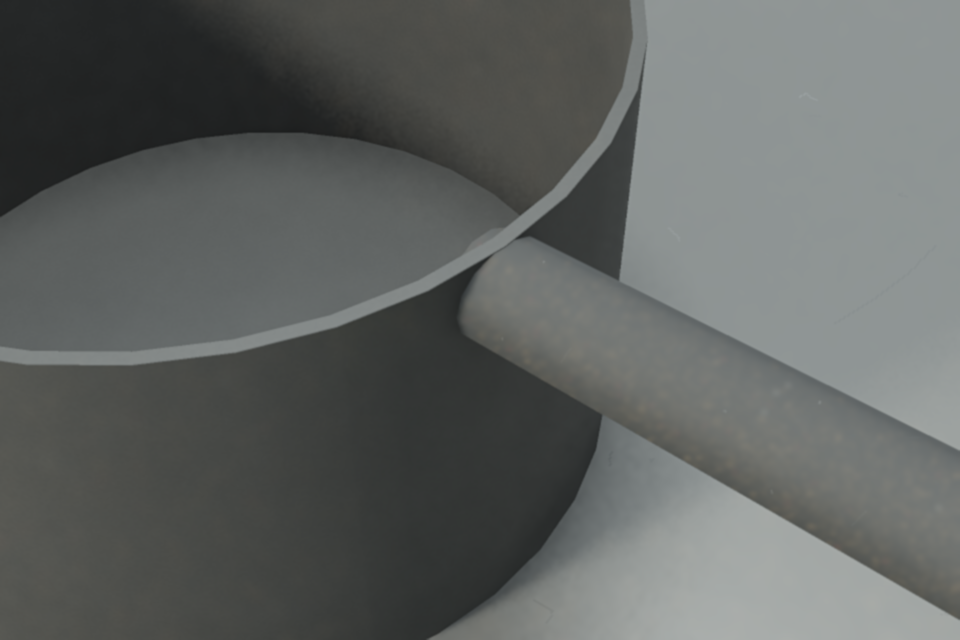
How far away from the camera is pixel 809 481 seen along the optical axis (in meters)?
0.226

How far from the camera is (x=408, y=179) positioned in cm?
45.3

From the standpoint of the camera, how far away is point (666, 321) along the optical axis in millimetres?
251

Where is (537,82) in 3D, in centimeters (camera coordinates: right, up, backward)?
(1.5, 6.2, -40.3)

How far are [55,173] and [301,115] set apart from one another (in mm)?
74

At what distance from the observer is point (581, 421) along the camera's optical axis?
353mm

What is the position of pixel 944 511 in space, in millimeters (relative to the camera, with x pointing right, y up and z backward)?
(65, -27, -213)

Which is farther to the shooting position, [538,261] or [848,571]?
[848,571]

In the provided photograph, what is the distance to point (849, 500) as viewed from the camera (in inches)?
8.73

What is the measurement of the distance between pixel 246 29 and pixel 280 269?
0.072 m

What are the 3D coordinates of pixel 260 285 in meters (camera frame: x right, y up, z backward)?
(-0.061, 0.010, -0.423)

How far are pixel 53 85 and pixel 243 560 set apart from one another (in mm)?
188

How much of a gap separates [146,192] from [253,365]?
20.4cm

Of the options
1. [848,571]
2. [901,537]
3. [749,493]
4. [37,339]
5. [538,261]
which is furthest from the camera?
[37,339]

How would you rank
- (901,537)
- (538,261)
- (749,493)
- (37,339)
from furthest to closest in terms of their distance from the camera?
(37,339) → (538,261) → (749,493) → (901,537)

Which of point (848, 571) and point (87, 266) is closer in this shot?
point (848, 571)

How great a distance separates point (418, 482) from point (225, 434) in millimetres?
48

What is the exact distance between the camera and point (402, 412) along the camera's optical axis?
28.6 cm

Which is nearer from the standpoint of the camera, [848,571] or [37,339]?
[848,571]

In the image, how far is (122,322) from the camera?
1.358 feet

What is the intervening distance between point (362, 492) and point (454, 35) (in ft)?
0.547

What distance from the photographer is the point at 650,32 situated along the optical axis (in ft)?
1.666

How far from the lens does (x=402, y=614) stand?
0.337 meters
